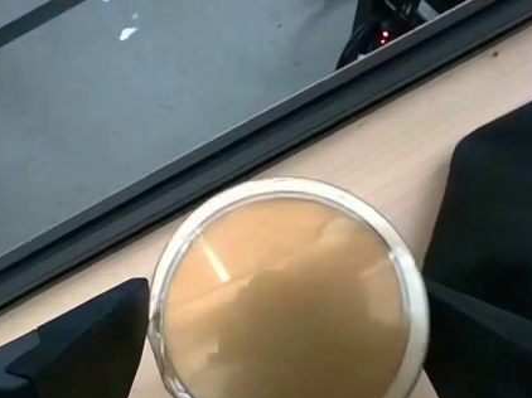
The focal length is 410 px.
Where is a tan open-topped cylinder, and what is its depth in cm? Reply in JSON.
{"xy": [288, 331], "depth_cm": 8.3}
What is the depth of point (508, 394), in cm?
7.1
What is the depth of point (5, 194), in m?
1.224
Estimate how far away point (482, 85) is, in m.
0.204
